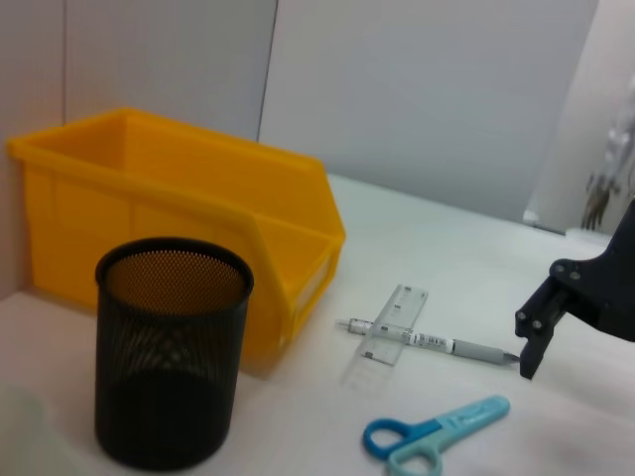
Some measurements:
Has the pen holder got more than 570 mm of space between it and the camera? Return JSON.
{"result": false}

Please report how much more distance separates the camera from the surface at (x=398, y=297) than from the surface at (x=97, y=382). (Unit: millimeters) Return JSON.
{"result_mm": 219}

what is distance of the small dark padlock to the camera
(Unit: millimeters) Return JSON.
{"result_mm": null}

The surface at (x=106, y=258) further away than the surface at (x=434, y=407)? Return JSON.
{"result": false}

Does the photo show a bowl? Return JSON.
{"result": false}

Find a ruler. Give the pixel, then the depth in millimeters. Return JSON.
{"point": [392, 322], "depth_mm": 499}

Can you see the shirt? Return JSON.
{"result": false}

